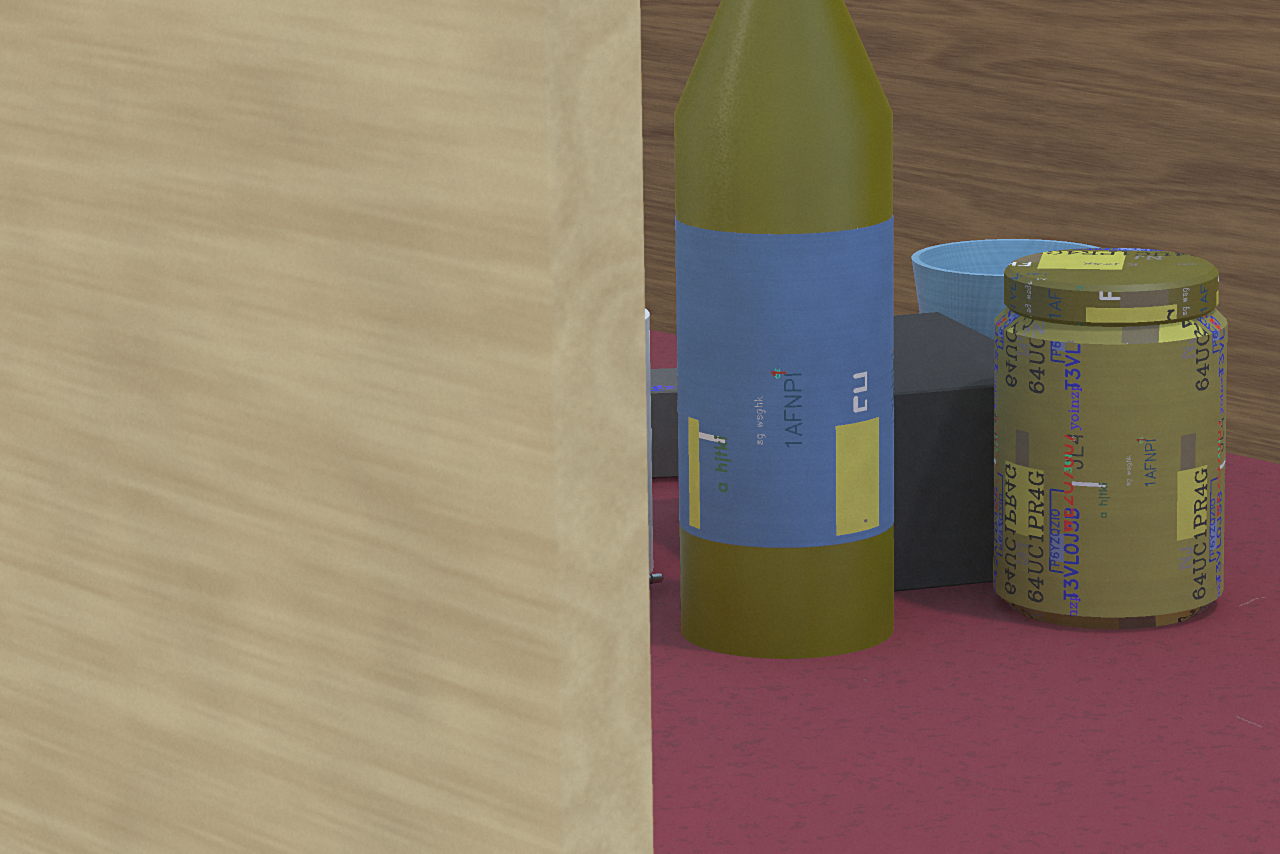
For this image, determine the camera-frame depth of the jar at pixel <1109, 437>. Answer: 1.47 m
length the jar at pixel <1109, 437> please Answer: 0.14 m
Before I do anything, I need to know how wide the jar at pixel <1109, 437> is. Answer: 0.08 m
